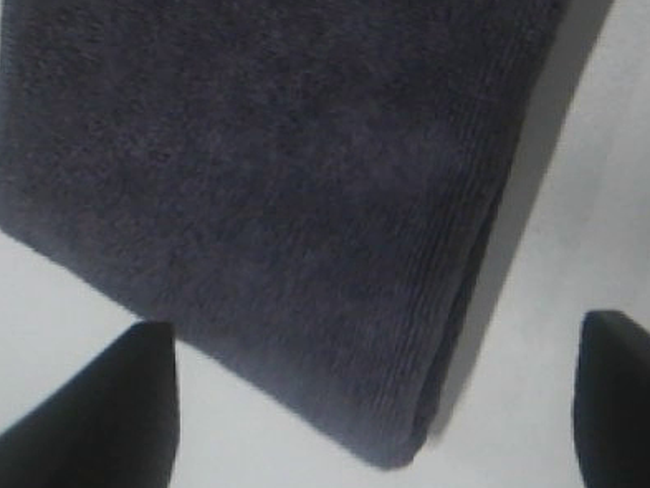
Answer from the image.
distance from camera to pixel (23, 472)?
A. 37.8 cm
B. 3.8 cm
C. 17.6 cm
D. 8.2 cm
D. 8.2 cm
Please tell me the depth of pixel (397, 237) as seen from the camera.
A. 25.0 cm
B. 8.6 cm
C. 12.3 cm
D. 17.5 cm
D. 17.5 cm
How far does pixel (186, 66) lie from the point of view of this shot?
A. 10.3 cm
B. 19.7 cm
B. 19.7 cm
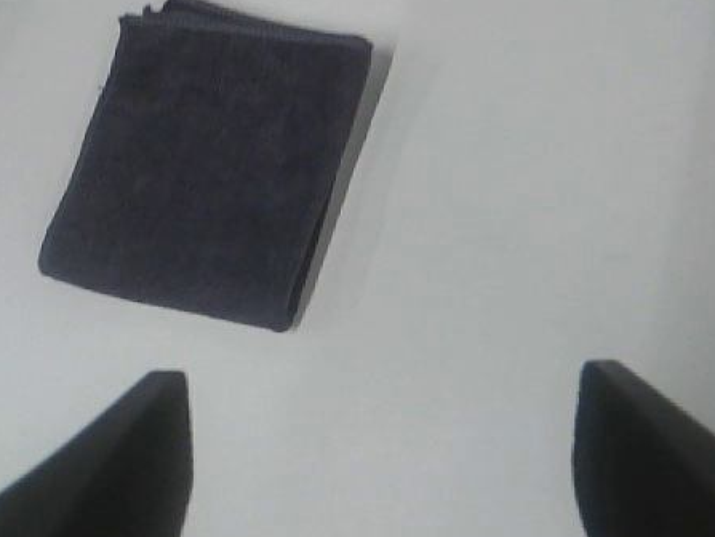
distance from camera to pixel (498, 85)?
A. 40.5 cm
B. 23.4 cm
A. 40.5 cm
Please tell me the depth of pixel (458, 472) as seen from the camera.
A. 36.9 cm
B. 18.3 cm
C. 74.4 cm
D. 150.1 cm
A. 36.9 cm
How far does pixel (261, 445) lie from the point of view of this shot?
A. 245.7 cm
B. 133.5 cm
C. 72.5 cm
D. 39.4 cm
D. 39.4 cm
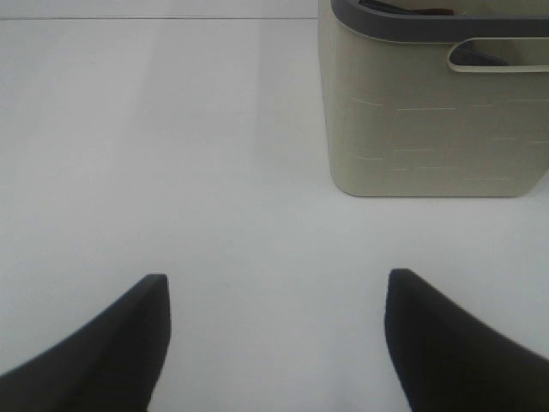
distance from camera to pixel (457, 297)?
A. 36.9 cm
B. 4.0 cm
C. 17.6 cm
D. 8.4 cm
A. 36.9 cm
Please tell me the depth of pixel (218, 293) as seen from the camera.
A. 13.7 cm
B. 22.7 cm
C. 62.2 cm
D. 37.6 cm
D. 37.6 cm
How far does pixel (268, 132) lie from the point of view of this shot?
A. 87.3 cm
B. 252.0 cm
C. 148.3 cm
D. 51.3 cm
D. 51.3 cm
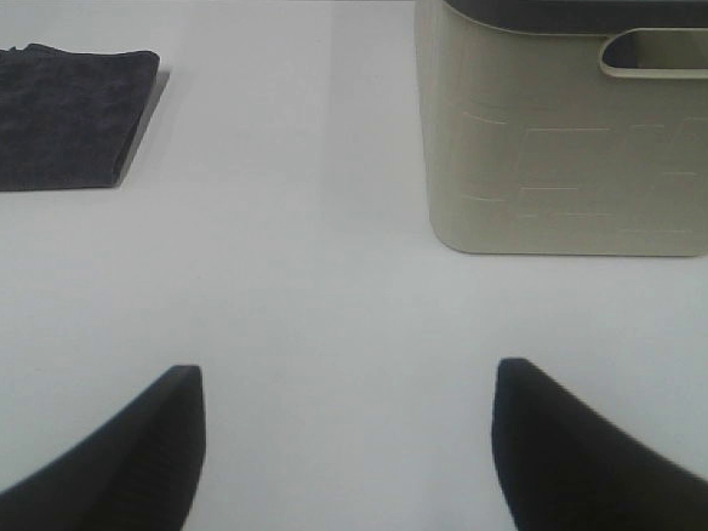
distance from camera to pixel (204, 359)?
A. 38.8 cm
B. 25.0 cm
A. 38.8 cm
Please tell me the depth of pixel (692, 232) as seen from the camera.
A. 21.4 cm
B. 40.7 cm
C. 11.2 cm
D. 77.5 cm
B. 40.7 cm
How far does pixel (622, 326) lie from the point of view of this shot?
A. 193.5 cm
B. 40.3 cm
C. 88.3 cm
B. 40.3 cm
